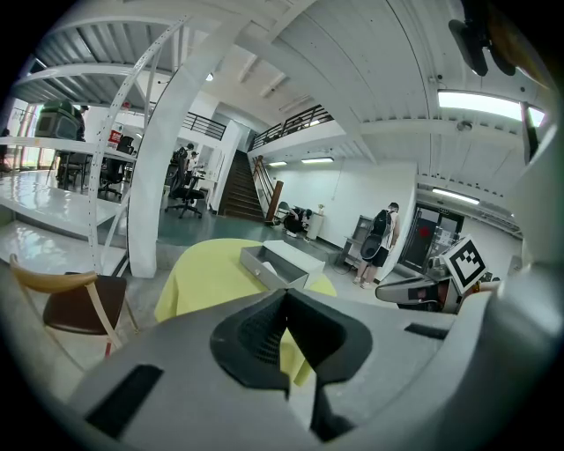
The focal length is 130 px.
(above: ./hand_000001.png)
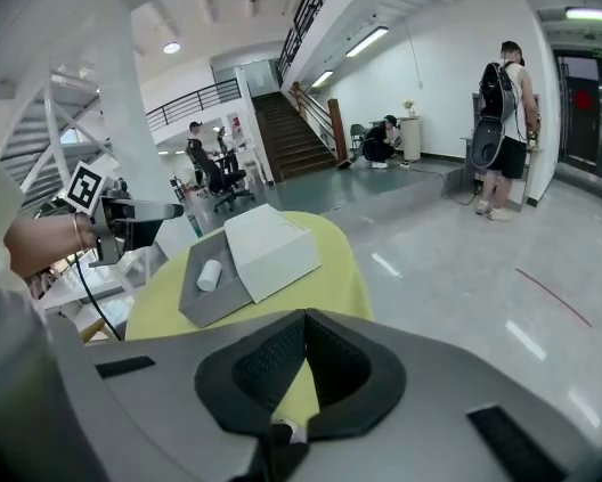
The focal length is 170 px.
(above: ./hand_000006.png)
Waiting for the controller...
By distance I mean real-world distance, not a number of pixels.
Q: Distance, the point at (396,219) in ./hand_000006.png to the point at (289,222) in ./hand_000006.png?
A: 5.5 feet.
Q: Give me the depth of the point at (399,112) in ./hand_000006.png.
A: 8.1 feet.
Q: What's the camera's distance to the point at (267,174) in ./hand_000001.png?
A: 14.6 feet.
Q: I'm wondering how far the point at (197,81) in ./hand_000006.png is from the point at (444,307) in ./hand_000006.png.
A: 28.6 feet.
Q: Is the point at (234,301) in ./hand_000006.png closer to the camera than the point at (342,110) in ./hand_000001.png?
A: Yes.
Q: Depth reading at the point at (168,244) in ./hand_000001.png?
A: 3.6 feet.
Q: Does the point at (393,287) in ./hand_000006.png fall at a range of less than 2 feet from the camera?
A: No.
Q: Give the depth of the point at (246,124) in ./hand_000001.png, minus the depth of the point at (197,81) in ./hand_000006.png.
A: 8.0 feet.
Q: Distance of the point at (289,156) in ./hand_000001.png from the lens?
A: 16.0 feet.
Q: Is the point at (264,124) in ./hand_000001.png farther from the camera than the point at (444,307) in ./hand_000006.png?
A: Yes.
